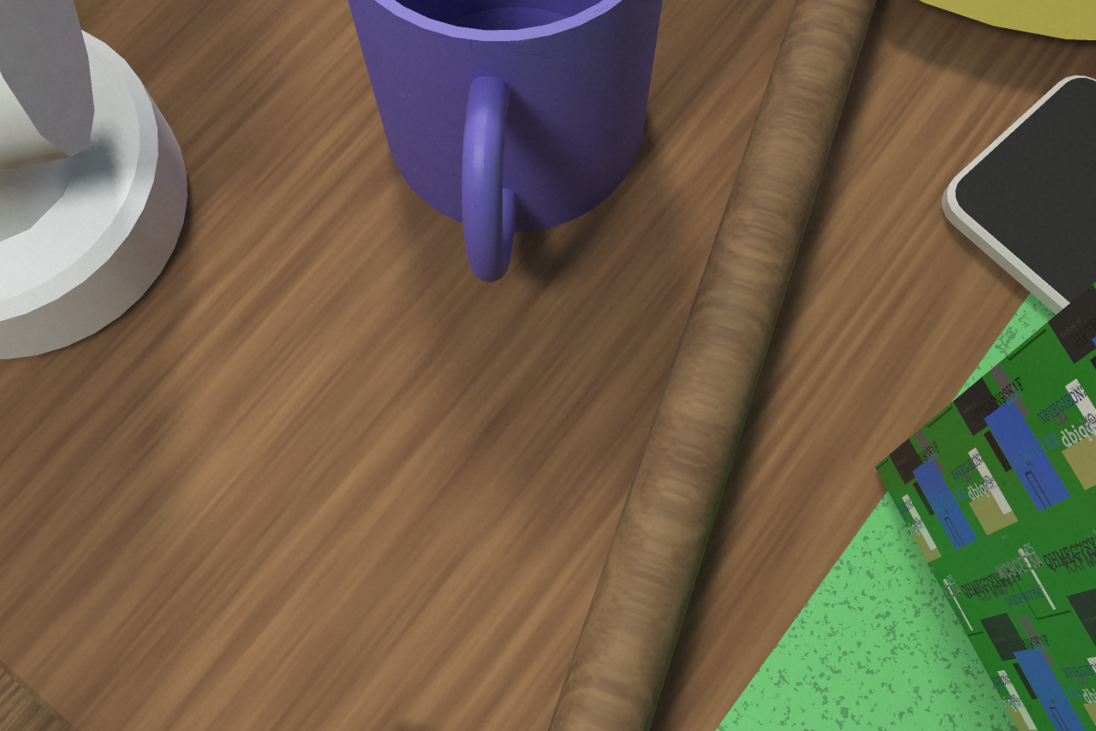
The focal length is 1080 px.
ok so the mug seen at (545,92) and the spot at pixel (1020,184), which one is further away from the camera in this shot
Answer:
The spot at pixel (1020,184) is further away.
How far are the spot at pixel (443,187) and the mug seen at (545,92) from each other? (Unit: cm)
Answer:
Straight line: 6.6 centimetres.
Could you work out the distance between the spot at pixel (686,203) and the spot at pixel (157,172)? (Unit: cm)
Answer:
About 16.3 centimetres.
Quick one: depth of the spot at pixel (178,84)? (Unit: cm)
Answer:
36.4 centimetres, roughly.
